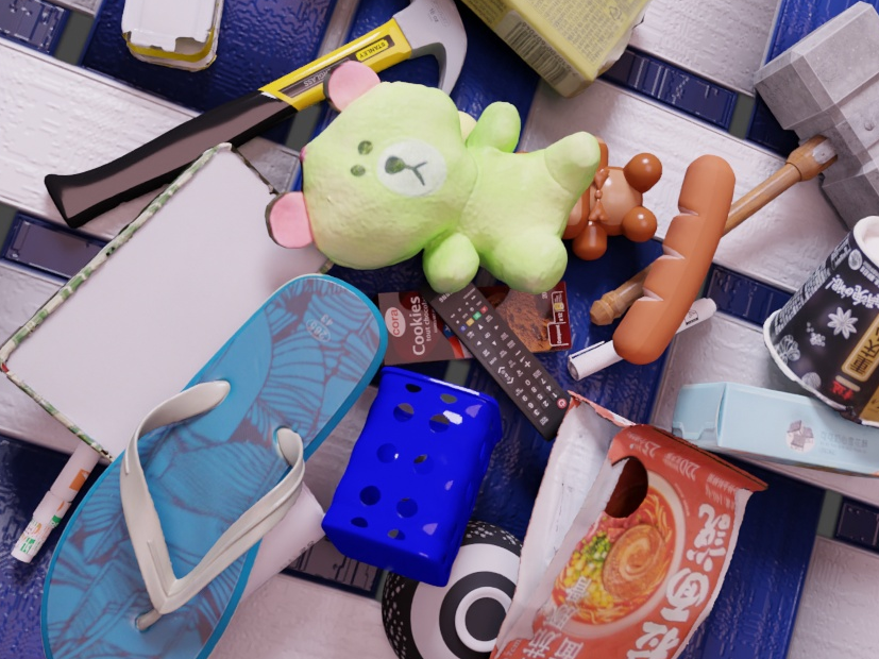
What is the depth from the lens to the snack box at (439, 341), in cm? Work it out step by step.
Edge pixels: (386, 330), (569, 314)
Actual size across the line of sight: about 13.5 cm
Size in pixels = sqrt((569 - 386)^2 + (330 - 314)^2) = 184 px
Focal length: about 980 px
Distance = focal length * actual size / size in pixels = 980 * 13.5 / 184 = 71.9 cm
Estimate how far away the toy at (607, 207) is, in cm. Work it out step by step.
Edge pixels: (637, 154), (600, 257)
Actual size across the line of sight: about 8.3 cm
Size in pixels = sqrt((637 - 600)^2 + (257 - 154)^2) = 109 px
Distance = focal length * actual size / size in pixels = 980 * 8.3 / 109 = 74.6 cm
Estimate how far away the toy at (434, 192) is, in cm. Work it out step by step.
Edge pixels: (273, 200), (561, 278)
Actual size across the line of sight: about 20.3 cm
Size in pixels = sqrt((561 - 273)^2 + (278 - 200)^2) = 298 px
Distance = focal length * actual size / size in pixels = 980 * 20.3 / 298 = 66.8 cm
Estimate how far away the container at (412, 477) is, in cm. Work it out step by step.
Edge pixels: (446, 382), (378, 568)
Actual size across the line of sight: about 13.2 cm
Size in pixels = sqrt((446 - 378)^2 + (568 - 382)^2) = 198 px
Distance = focal length * actual size / size in pixels = 980 * 13.2 / 198 = 65.3 cm
